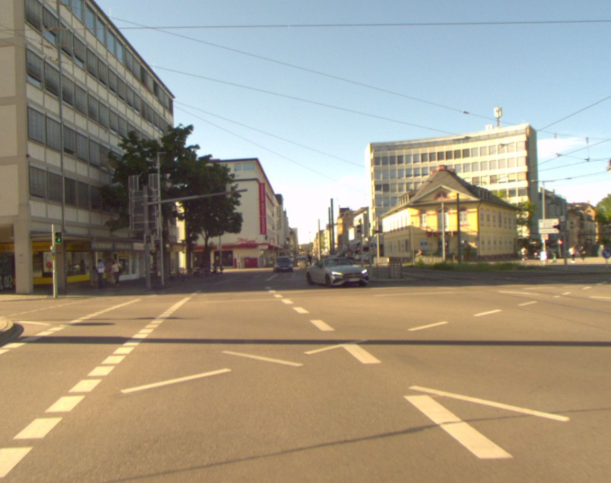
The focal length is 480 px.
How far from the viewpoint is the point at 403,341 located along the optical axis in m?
9.01

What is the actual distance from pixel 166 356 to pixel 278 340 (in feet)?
7.75

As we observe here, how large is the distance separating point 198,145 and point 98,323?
23.4m

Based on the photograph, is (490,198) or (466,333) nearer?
(466,333)

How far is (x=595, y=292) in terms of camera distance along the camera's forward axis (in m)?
18.9

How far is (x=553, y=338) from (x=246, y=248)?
61707mm

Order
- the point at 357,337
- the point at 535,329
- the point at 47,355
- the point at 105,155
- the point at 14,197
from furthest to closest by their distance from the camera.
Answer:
the point at 105,155
the point at 14,197
the point at 535,329
the point at 357,337
the point at 47,355

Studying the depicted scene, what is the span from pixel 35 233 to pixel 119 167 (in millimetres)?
9697

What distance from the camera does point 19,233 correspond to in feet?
73.8

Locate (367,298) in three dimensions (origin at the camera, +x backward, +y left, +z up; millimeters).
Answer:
(-18438, -2154, -2137)

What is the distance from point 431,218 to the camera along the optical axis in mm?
76704

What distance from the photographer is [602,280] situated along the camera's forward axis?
24.6 metres

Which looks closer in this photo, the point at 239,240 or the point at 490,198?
the point at 239,240

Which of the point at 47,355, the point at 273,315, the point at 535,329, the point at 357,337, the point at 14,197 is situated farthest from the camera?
the point at 14,197

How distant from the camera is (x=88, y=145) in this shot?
2979 cm

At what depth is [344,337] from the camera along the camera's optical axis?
373 inches

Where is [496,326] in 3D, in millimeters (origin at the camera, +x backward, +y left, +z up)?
(-11051, -4041, -1858)

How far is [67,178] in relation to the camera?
26650 mm

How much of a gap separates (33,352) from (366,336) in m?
6.23

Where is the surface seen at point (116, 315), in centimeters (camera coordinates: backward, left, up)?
(-1325, 562, -218)

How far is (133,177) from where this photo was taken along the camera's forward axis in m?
28.0

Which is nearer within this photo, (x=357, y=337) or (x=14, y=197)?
(x=357, y=337)

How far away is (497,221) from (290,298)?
7161cm
